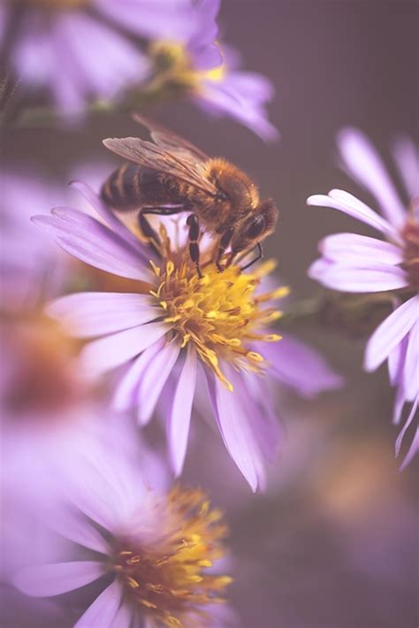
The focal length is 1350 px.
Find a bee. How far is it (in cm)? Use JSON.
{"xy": [189, 192], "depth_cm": 9.3}
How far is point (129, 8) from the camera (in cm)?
12.0
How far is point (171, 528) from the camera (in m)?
0.09
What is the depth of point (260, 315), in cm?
9.9
